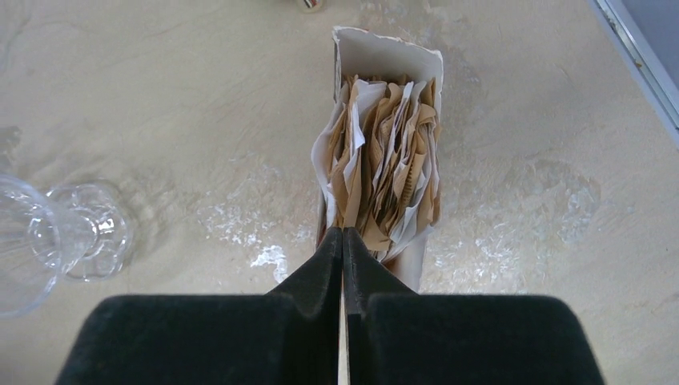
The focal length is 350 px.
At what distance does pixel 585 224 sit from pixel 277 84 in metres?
0.29

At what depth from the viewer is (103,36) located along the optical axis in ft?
1.08

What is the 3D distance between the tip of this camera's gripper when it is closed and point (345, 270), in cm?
5.0

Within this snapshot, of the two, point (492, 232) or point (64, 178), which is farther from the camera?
point (64, 178)

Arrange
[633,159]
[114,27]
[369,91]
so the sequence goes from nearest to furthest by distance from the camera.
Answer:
[369,91] < [633,159] < [114,27]

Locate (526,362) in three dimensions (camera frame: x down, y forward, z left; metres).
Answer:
(0.014, 0.030, -0.016)

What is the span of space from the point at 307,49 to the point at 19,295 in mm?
372

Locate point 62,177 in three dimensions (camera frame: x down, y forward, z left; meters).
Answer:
(-0.020, 0.335, 0.277)

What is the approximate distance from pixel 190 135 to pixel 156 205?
0.244 ft

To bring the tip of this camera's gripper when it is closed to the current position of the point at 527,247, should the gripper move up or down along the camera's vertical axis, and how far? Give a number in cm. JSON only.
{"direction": "down", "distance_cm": 2.7}

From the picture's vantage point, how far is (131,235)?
1.081 feet

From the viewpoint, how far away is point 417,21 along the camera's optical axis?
30.1 centimetres

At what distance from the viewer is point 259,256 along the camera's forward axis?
0.32m

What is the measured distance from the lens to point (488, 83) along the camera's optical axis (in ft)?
0.97

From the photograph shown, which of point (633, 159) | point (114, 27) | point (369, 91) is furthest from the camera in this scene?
point (114, 27)

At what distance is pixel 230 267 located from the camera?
32.1cm

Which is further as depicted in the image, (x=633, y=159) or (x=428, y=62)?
(x=633, y=159)

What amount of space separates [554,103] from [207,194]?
31.6 centimetres

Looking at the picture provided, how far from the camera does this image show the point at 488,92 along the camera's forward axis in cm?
29.7

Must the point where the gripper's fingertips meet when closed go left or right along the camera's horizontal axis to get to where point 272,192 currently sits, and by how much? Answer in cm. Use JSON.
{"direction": "left", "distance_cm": 6.5}

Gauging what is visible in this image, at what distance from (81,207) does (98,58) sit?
144mm

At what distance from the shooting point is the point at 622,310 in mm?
291

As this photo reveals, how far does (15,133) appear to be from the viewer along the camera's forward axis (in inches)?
13.35

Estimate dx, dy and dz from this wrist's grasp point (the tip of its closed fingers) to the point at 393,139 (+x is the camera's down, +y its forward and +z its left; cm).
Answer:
(-4.3, 1.2, -2.4)

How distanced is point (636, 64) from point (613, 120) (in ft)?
0.17

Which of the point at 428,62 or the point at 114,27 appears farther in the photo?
the point at 114,27

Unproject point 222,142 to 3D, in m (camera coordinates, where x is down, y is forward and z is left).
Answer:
(-0.051, 0.320, 0.114)
